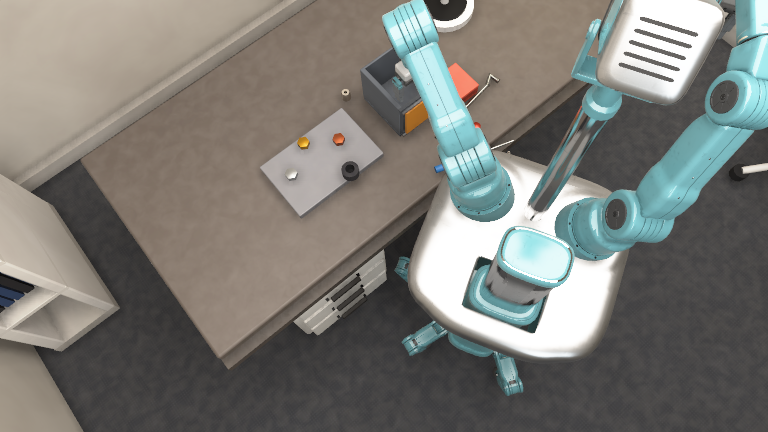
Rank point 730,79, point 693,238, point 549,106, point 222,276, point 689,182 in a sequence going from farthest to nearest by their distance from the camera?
1. point 693,238
2. point 549,106
3. point 222,276
4. point 689,182
5. point 730,79

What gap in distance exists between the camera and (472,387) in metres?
2.211

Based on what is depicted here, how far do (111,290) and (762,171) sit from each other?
2.857 meters

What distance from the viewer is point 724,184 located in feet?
8.069

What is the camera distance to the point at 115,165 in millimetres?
1769

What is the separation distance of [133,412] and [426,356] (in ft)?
3.854

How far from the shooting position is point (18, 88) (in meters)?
2.181

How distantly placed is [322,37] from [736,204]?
1.880 m

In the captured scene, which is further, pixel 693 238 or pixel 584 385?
pixel 693 238

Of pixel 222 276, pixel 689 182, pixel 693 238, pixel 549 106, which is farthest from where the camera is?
pixel 693 238

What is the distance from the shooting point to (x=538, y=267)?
1.030 m

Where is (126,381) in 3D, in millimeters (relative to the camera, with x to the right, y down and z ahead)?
(-1032, 663, 2267)

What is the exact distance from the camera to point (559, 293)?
4.390ft

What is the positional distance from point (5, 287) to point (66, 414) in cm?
61.9

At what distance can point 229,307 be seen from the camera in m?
1.602

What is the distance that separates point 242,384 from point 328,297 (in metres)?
0.644

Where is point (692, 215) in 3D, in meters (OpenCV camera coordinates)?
(1.318, -0.002, 2.417)

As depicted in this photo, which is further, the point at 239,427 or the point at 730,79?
the point at 239,427

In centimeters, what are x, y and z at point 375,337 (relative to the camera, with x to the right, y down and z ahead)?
(-3.4, 49.2, 229.0)

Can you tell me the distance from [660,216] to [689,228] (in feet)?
4.741

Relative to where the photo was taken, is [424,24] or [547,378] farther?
[547,378]

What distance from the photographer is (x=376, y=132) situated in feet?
5.824

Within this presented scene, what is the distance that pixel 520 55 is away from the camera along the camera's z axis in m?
1.852
